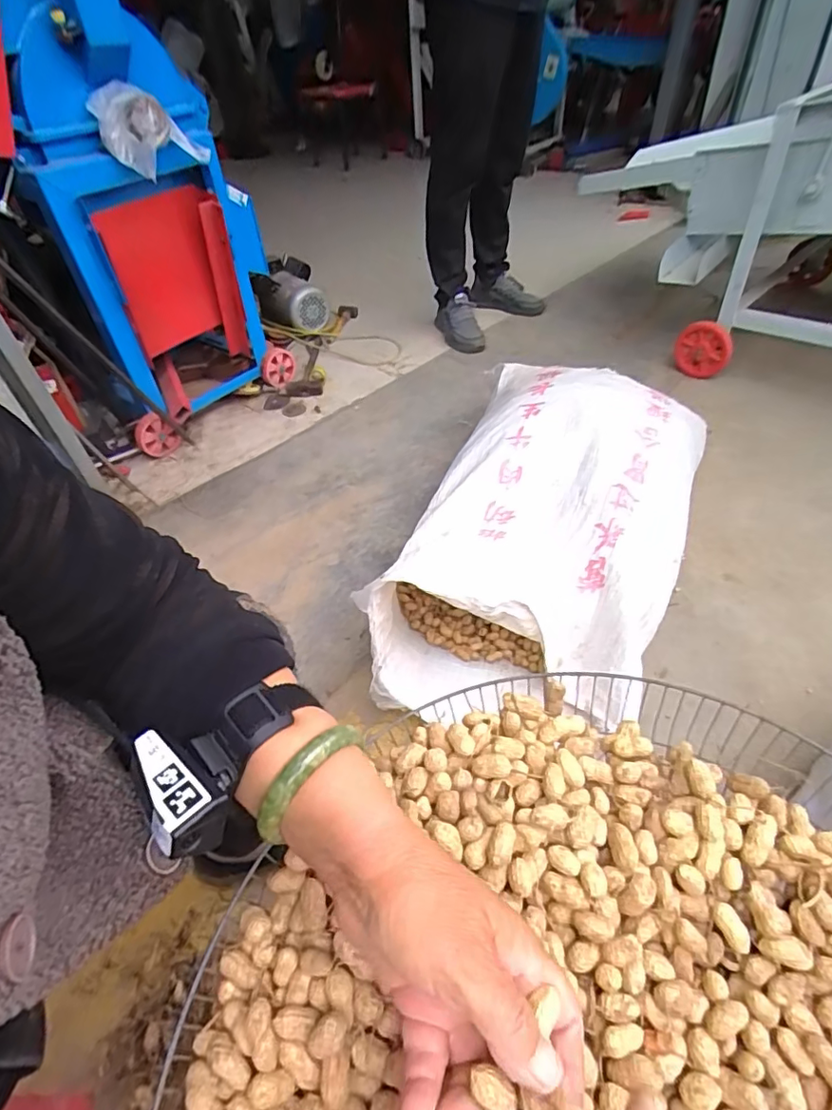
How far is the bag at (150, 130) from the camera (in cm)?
103.8
